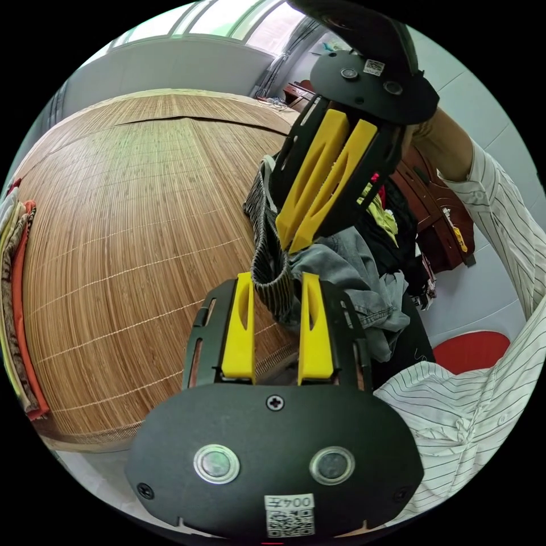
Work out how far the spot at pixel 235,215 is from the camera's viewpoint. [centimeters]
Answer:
28.1 centimeters.
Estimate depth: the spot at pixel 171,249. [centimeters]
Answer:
20.7 centimeters.
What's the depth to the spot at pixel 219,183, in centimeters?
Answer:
30.0 centimeters.
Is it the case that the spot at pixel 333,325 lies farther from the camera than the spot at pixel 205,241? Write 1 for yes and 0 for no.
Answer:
0
